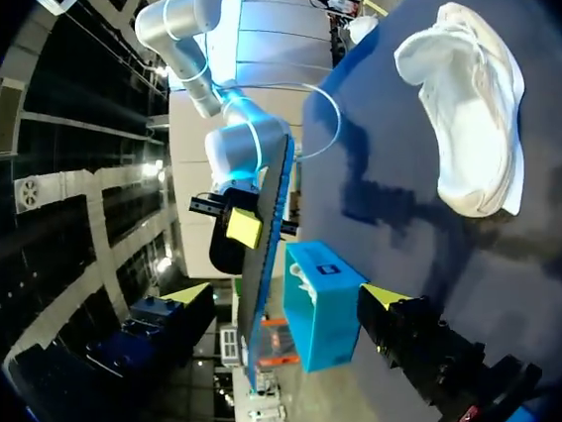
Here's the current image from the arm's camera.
**Distance of point (271, 69) from the lens? Answer in a sentence.**
The camera is separated from point (271, 69) by 1.861 meters.

**I need to know: is point (283, 166) over 0.2 meters from the camera?**
no

**Which is at a greater distance from the camera, point (416, 310) or point (346, 118)? Answer in a sentence.**
Comparing point (346, 118) and point (416, 310), the more distant object is point (346, 118).

**How far back from the lens is point (281, 328)? Answer in a sentence.**
The depth of point (281, 328) is 2.854 meters.

**What's the spatial distance between point (223, 66) and point (436, 196)? Answer in a sentence.**
The distance separating point (223, 66) and point (436, 196) is roughly 1.949 meters.

**Of point (436, 196) and point (223, 66), which one is farther from the camera? Answer in a sentence.**
Comparing point (436, 196) and point (223, 66), the more distant object is point (223, 66).

